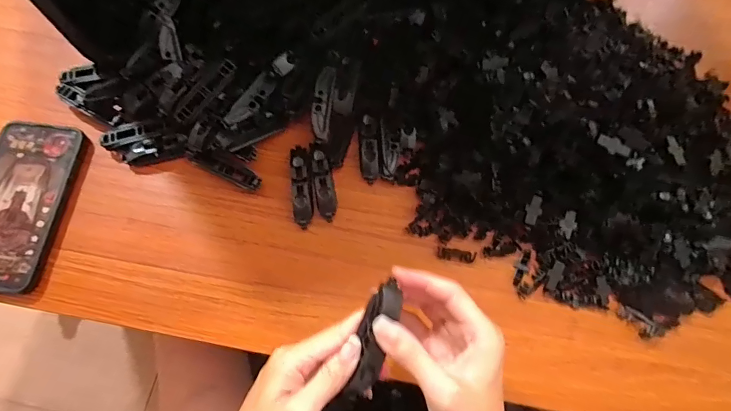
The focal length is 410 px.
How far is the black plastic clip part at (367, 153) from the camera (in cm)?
39.5
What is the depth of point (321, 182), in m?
0.38
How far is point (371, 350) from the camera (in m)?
0.25
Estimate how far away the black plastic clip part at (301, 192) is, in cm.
38.9
